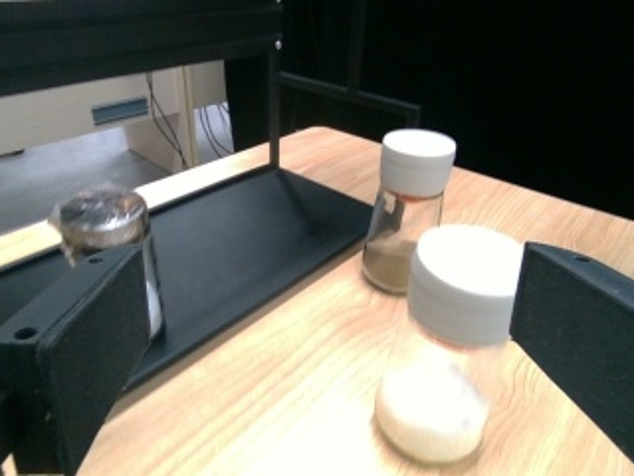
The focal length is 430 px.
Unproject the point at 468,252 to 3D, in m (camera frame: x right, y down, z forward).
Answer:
(0.073, 0.007, 0.214)

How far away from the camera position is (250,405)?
0.285 m

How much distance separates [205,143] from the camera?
2199 millimetres

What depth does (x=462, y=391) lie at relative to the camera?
0.762ft

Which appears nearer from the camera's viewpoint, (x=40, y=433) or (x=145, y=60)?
(x=40, y=433)

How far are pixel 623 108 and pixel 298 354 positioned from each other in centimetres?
67.2

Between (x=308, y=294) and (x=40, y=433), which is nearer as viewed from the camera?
(x=40, y=433)

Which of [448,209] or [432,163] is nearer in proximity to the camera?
[432,163]

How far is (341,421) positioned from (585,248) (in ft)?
1.195

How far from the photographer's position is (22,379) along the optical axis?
0.061 meters

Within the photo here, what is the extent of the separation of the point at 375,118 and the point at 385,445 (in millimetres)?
721

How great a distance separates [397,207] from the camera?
0.360m

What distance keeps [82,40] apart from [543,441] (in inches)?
17.31

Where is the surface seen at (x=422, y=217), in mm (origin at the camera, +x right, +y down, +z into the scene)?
(86, -17, 362)

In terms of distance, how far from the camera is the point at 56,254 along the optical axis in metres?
0.395

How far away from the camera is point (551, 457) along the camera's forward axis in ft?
0.906

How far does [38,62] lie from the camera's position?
0.307 m
